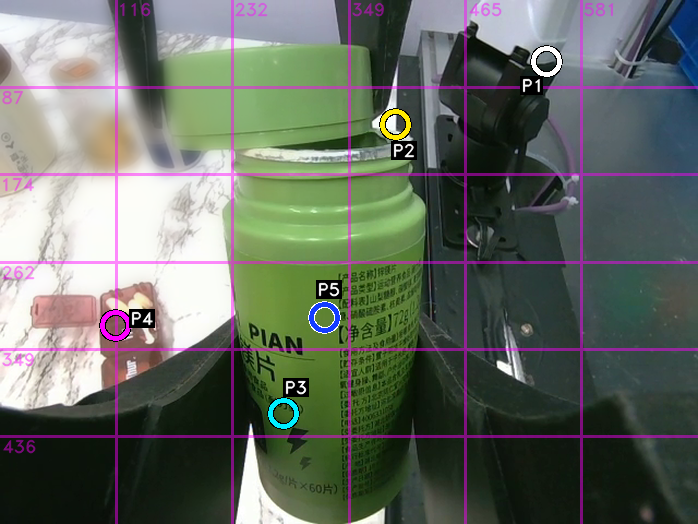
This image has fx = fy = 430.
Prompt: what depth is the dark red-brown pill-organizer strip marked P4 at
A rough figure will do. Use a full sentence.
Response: Judging by eye, the dark red-brown pill-organizer strip marked P4 is 307 mm from the camera.

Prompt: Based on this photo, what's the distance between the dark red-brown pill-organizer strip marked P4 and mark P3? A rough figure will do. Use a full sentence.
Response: The straight-line distance between the dark red-brown pill-organizer strip marked P4 and mark P3 is 255 mm.

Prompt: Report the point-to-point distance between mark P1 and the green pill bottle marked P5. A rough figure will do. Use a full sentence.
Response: The distance from mark P1 to the green pill bottle marked P5 is 324 mm.

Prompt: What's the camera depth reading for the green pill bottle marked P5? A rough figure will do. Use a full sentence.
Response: Along the camera's viewing axis, the green pill bottle marked P5 is 90 mm out.

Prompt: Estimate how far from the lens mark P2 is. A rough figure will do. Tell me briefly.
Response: Mark P2 is at a depth of 509 mm.

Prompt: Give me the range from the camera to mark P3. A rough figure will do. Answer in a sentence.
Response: The distance from the camera to mark P3 comes out to 104 mm.

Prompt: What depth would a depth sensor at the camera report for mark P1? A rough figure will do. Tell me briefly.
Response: Measured from the camera, mark P1 is 322 mm away.

